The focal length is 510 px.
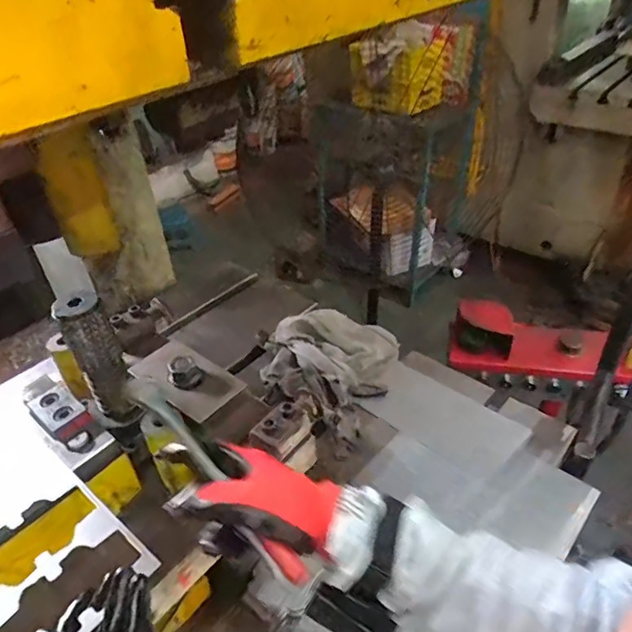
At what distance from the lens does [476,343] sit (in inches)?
48.34

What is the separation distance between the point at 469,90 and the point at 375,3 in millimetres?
2461

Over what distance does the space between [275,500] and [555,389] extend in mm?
1069

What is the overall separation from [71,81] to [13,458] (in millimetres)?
467

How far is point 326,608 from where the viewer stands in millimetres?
387

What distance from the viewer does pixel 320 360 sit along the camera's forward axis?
823 mm

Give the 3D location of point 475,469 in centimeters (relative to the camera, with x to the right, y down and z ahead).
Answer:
(22.7, 21.9, 73.1)

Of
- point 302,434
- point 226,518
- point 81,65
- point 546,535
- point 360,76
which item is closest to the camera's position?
point 81,65

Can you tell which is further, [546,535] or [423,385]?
[423,385]

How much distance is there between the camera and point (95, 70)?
0.152m

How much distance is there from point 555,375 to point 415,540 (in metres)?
0.993

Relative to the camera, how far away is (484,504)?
2.300 feet

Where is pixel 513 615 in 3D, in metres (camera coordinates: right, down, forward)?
(0.134, 0.203, 0.349)

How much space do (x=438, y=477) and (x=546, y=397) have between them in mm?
674

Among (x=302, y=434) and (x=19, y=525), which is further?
(x=302, y=434)

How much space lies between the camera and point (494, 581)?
35.5 centimetres

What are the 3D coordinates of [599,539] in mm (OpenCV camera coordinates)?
(984, 775, 1781)

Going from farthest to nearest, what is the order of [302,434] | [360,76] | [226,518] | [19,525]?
[360,76]
[302,434]
[19,525]
[226,518]

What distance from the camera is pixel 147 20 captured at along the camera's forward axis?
6.16 inches

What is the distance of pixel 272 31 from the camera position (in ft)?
0.637

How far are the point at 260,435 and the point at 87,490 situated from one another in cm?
18.2

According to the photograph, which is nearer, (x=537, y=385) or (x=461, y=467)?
(x=461, y=467)

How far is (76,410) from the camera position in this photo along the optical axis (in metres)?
0.535
